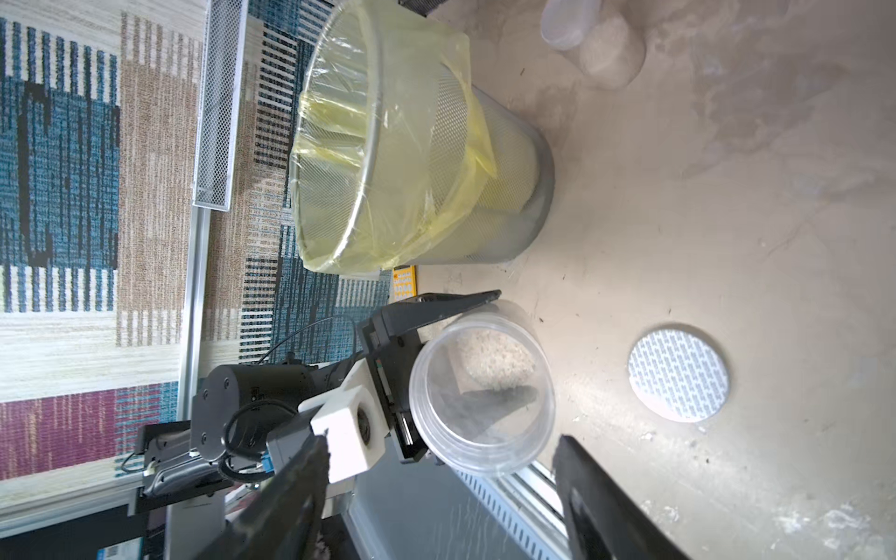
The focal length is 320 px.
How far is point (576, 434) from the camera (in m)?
0.399
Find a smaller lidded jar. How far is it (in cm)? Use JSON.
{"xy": [605, 52], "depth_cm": 32.3}
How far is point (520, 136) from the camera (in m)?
0.395
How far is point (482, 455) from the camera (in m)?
0.143
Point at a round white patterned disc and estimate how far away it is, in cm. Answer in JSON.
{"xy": [680, 374], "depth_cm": 31.3}
